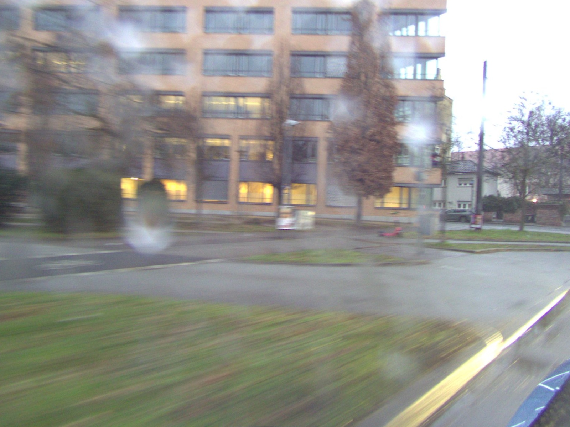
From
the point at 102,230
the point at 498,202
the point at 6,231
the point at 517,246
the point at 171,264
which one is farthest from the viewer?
the point at 498,202

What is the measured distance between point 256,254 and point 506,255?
8.74 metres

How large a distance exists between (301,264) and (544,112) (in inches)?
915

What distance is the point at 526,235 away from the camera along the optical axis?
20311mm

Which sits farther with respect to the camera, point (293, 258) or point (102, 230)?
point (102, 230)

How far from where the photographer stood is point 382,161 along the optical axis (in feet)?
68.6

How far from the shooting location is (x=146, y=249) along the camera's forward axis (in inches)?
364

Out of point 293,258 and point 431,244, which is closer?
point 293,258

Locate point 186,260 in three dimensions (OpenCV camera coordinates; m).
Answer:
(-2.31, 1.06, 8.19)

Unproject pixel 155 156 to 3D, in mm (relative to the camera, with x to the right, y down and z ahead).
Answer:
(-5931, -2517, 15909)

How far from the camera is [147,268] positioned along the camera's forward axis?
7059mm

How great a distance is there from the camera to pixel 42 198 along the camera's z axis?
35.2 ft

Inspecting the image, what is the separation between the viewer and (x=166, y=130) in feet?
49.6

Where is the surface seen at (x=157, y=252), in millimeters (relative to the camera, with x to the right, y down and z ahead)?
(-3212, 957, 8798)

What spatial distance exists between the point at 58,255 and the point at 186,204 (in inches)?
889

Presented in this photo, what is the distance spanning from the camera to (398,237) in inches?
659

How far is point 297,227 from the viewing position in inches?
673

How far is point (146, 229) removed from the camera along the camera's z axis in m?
14.0

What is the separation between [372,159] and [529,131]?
8.04 m

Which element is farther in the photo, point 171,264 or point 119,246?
point 119,246

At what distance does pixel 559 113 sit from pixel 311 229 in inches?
596

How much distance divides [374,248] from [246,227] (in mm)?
6976

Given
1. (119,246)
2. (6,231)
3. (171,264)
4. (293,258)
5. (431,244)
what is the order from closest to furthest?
(171,264)
(293,258)
(119,246)
(6,231)
(431,244)
